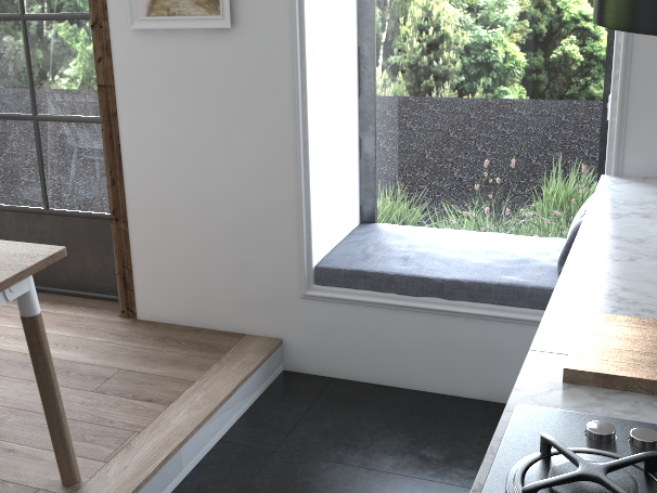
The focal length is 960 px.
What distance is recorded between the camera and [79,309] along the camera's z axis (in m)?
4.22

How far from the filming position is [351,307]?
3717 mm

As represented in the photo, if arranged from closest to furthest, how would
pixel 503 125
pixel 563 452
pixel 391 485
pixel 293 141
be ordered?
pixel 563 452, pixel 391 485, pixel 293 141, pixel 503 125

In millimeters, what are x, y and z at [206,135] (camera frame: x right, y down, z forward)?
(-477, -430, 3703)

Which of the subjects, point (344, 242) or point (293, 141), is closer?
point (293, 141)

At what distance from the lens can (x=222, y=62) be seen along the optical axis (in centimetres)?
358

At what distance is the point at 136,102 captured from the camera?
376 cm

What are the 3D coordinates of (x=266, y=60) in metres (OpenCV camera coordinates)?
(-0.23, -0.69, 3.52)

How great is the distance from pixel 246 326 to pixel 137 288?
52 cm

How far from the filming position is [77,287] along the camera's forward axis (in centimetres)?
434

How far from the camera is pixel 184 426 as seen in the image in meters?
3.20

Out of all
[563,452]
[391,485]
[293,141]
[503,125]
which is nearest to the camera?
[563,452]

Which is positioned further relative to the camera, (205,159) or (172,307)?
(172,307)

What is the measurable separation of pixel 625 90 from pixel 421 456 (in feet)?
4.47

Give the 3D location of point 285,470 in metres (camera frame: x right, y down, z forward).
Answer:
(-0.14, 0.75, 3.19)

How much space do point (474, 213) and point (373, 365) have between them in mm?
796

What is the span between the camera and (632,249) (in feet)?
8.30

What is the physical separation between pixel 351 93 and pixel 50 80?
4.25 ft

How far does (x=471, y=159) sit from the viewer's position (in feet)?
13.1

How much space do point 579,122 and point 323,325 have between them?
1.26 meters

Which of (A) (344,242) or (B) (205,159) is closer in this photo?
(B) (205,159)

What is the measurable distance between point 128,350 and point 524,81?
6.18 ft

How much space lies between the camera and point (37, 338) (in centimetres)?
269
